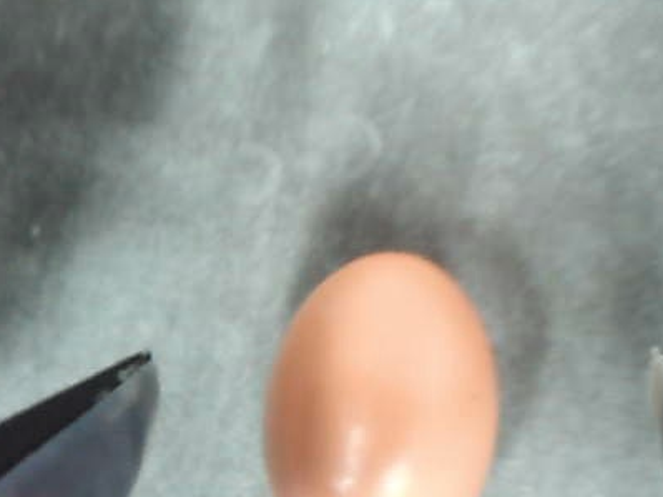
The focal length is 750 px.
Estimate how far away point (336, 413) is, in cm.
12.8
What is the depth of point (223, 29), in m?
0.179
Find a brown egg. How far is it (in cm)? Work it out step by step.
Location: (381, 409)
Opposite edges: (266, 418), (496, 418)
Size in the image = 496 - 266 = 230 px
Real size ≈ 4.2 cm
Depth = focal length × real size / size in the image = 750 × 4.2 / 230 = 13.7 cm
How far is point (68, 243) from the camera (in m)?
0.175
